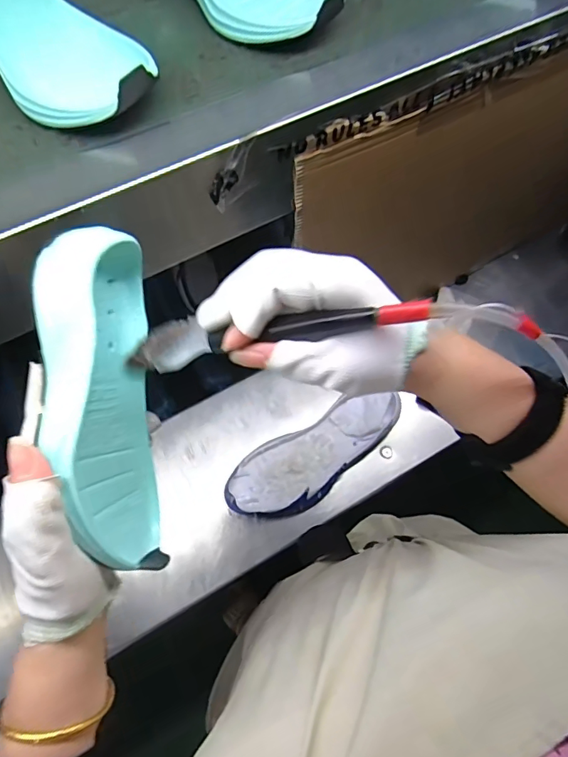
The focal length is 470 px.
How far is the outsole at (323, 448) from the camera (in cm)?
63.4
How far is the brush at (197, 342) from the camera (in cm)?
26.5
